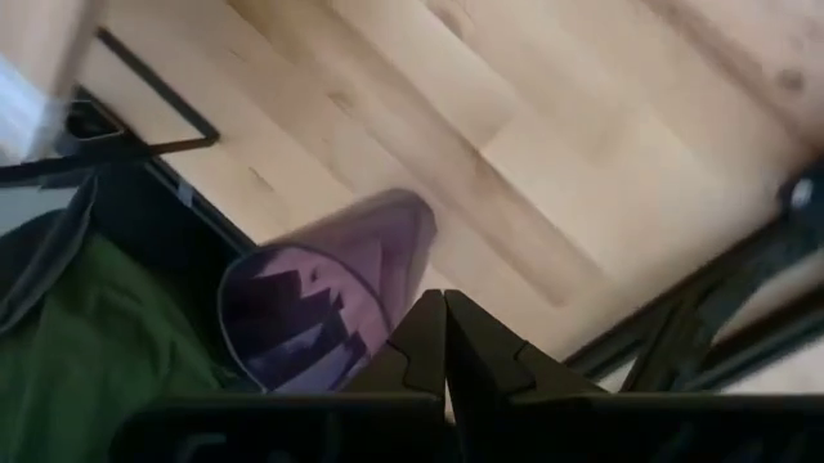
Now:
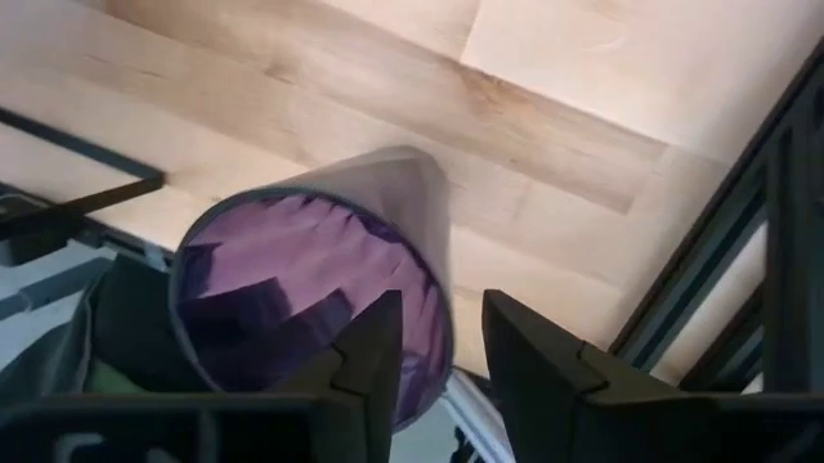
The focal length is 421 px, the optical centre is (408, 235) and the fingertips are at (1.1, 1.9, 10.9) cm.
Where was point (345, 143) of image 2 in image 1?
[368, 171]
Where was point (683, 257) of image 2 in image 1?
[576, 360]
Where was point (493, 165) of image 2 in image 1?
[474, 234]
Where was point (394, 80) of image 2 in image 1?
[424, 141]
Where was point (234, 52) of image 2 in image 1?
[310, 70]
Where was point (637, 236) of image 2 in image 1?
[558, 326]
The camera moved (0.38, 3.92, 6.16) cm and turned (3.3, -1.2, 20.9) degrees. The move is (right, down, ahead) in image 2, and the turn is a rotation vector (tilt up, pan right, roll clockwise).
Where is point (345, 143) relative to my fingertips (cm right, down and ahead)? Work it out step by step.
Match in image 1: (368, 171)
Lens distortion: small
With the camera's turn undone = (368, 171) rotated by (-3.3, 1.2, -20.9) degrees = (361, 212)
Shift in y = 212 - 143 = 69 px
Pixels from centre = 212 - 235 = -23 px
Depth = (focal length * move down - pixels from centre * move ahead) / shift = (421 * 3.92 - (-23) * 6.16) / 69 = (1650.32 - (-141.68)) / 69 = 1792 / 69 = 26.0 cm
Right of the camera = (x - centre x) * depth / focal length = (345 - 408) * 26.0 / 421 = -3.9 cm
Down from the camera = (y - centre y) * depth / focal length = (143 - 235) * 26.0 / 421 = -5.7 cm
From the fingertips = (right, down, depth) - fingertips = (-3.9, -5.7, 26.0) - (1.1, 1.9, 10.9) = (-5.0, -7.6, 15.1) cm
Between the fingers? no
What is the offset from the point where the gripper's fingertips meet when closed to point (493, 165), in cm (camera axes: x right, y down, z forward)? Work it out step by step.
Match in image 1: (474, 234)
Lens distortion: small
With the camera's turn undone = (474, 234) rotated by (-3.3, 1.2, -20.9) degrees = (483, 233)
Shift in y = 233 - 165 = 68 px
Pixels from centre = 233 - 235 = -2 px
Depth = (focal length * move down - pixels from centre * move ahead) / shift = (421 * 3.92 - (-2) * 6.16) / 68 = (1650.32 - (-12.32)) / 68 = 1662.64 / 68 = 24.5 cm
Right of the camera = (x - centre x) * depth / focal length = (493 - 408) * 24.5 / 421 = 4.9 cm
Down from the camera = (y - centre y) * depth / focal length = (165 - 235) * 24.5 / 421 = -4.1 cm
From the fingertips = (right, down, depth) - fingertips = (4.9, -4.1, 24.5) - (1.1, 1.9, 10.9) = (3.8, -6.0, 13.6) cm
Between the fingers? no
